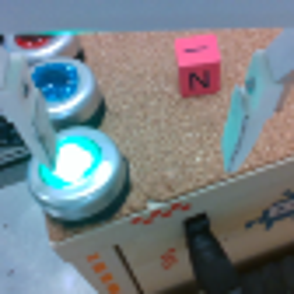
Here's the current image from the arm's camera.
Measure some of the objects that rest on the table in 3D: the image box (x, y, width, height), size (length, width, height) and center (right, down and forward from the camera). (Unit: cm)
pink cube: [175, 35, 45, 63], [3.6, 3.5, 3.7], [4.4, -7.0, 32.2] cm

